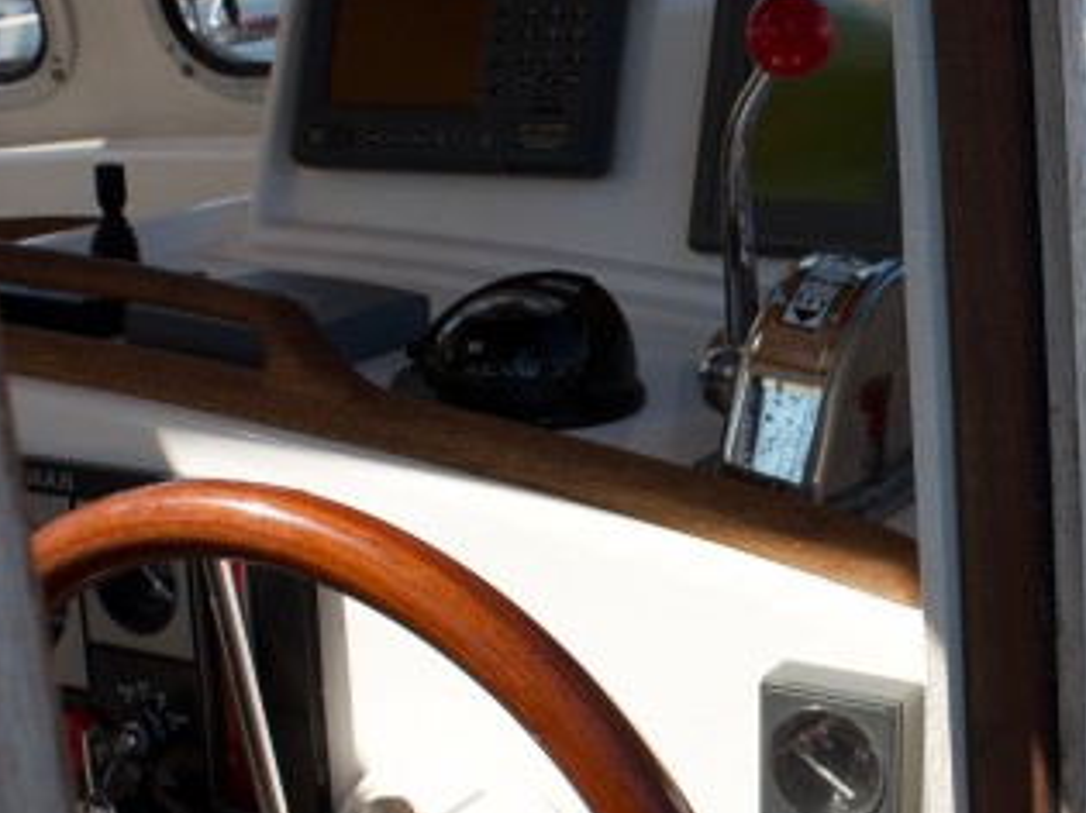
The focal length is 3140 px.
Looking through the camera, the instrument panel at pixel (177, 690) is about 1.59 meters away.
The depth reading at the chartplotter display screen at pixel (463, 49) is 2.14 meters.
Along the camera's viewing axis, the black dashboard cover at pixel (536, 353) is 1.67 meters out.
